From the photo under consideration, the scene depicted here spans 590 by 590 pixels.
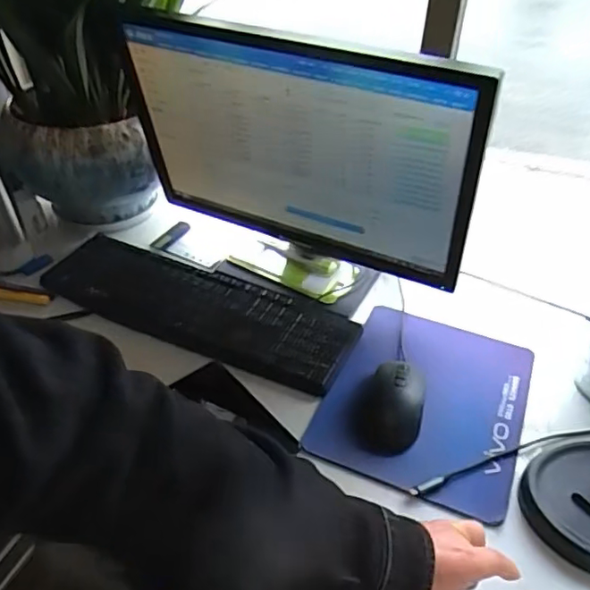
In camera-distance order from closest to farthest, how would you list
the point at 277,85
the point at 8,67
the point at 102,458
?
the point at 102,458, the point at 277,85, the point at 8,67

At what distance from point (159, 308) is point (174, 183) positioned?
19.7 centimetres

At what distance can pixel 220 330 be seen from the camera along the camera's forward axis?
70.7cm

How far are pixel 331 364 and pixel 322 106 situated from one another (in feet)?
0.930

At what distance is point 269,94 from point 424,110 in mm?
174

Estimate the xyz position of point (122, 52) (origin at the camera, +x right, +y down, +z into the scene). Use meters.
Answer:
(-0.209, -0.295, 0.695)

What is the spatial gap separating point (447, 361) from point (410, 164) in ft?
0.802

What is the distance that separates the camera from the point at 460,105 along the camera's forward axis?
1.686ft

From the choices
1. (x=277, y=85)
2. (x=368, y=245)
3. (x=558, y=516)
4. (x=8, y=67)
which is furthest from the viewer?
(x=8, y=67)

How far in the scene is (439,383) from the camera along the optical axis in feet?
2.169

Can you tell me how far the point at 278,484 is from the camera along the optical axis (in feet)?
1.240

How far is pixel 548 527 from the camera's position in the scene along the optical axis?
1.731ft

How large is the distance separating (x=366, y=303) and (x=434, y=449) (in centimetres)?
29.8

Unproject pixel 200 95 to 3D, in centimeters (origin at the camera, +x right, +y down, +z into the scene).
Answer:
(-11.0, -23.4, 66.8)

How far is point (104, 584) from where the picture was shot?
3.874 ft

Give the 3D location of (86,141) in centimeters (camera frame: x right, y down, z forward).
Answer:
(-28.1, -20.6, 76.9)

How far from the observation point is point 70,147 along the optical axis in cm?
77.1

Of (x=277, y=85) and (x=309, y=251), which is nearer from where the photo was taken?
(x=277, y=85)

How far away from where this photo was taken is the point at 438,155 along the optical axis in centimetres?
56.9

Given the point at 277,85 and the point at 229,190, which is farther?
the point at 229,190

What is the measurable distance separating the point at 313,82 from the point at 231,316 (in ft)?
0.982

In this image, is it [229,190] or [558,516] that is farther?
[229,190]

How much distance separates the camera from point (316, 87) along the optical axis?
0.577 m
